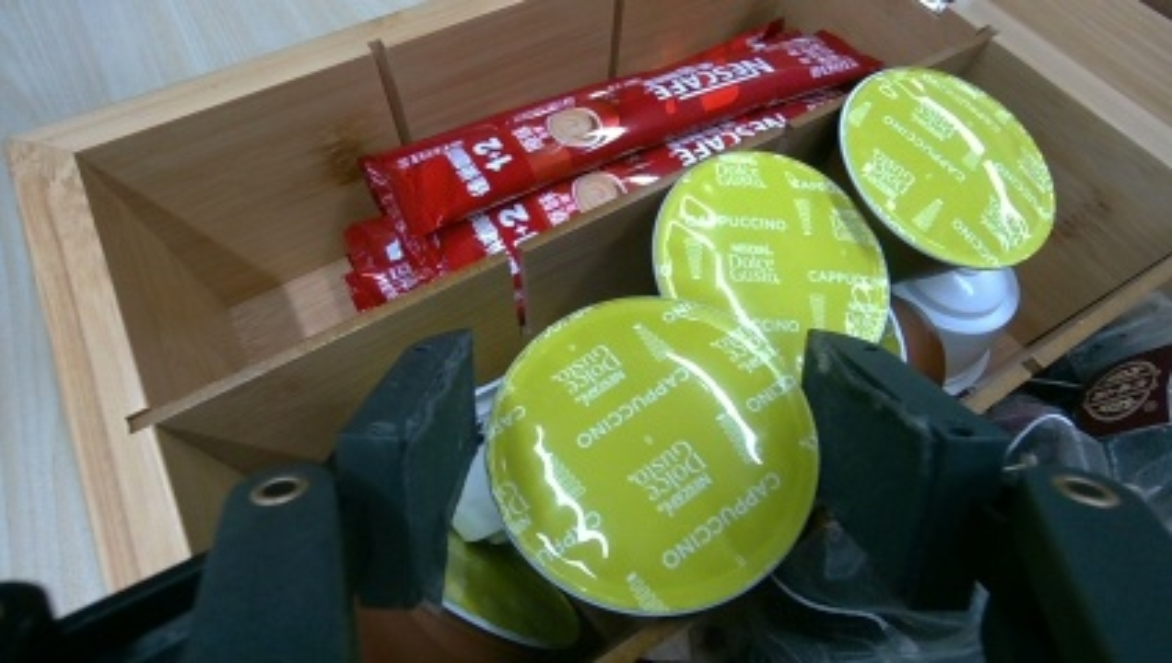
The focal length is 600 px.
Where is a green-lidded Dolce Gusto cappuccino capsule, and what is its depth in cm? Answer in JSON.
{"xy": [767, 250], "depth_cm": 12.2}
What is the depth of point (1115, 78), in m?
0.14
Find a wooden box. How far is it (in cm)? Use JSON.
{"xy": [192, 194], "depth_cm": 14.7}
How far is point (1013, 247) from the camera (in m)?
0.13
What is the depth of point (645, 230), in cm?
13.4
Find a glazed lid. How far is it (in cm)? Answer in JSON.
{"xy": [648, 435], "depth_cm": 9.4}
